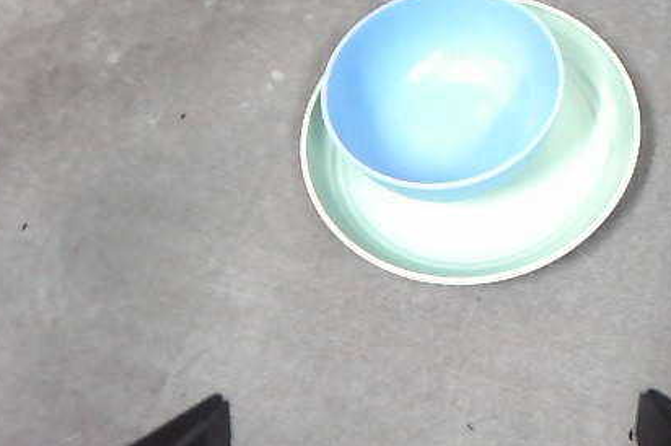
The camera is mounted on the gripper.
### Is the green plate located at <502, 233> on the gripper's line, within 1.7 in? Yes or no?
no

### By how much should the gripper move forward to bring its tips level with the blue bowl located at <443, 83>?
Something like 37.7 cm.

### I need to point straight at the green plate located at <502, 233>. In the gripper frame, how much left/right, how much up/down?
It's 4.0 cm to the right and 7.7 cm down in the gripper's frame.

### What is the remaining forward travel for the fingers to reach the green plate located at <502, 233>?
It's 29.1 cm.

